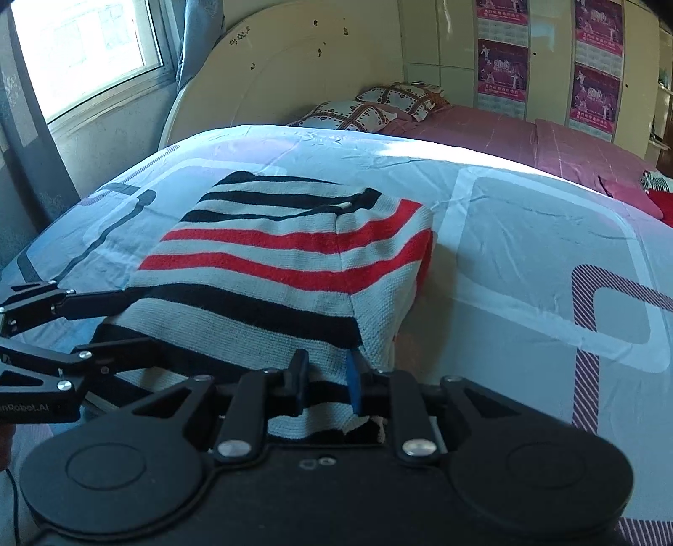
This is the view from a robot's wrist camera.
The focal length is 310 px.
**Question:** How far does the point at 119,83 lie from the point of view of this shot, in metres?
**Answer:** 0.684

**Question:** Tell me if the point at 508,56 is farther away than the point at 413,394.
**Answer:** Yes.

**Question:** How far does the camera sit from the point at 174,344, in metres?
**Answer:** 0.173

**Question:** Can you tell how far the point at 128,123 is from the camera, in metres?
**Answer:** 0.760

**Question:** Say the depth of the point at 438,292. [metres]
**Answer:** 0.243

**Question:** Could you work out the distance between the point at 119,83 and the point at 128,123, in metres?
**Answer:** 0.155

**Question:** distance camera the point at 478,190
[metres]
**Answer:** 0.340

